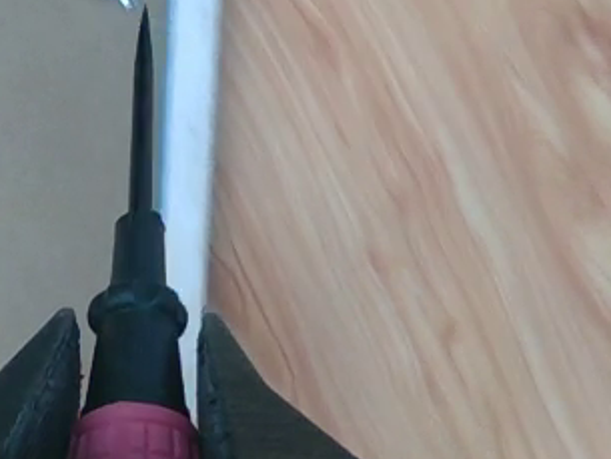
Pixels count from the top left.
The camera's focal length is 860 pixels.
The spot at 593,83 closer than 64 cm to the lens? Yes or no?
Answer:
Yes
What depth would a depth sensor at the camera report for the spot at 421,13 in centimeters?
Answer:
The camera is 32.4 cm from the spot at 421,13.
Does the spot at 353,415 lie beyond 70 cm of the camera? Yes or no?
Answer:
No
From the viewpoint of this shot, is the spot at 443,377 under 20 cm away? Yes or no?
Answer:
No
